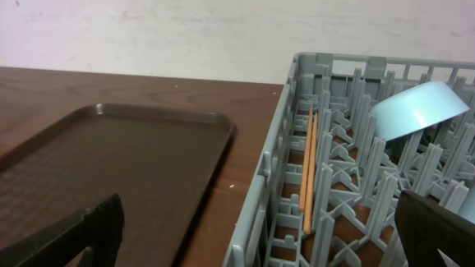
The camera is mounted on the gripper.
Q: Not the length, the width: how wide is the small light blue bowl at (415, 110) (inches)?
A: 2.0 in
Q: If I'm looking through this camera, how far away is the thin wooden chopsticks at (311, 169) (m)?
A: 0.330 m
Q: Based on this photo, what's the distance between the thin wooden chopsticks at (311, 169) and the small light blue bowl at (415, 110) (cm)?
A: 13.8 cm
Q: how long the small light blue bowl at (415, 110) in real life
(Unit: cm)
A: 10.5 cm
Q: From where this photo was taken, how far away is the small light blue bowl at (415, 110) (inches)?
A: 11.8 in
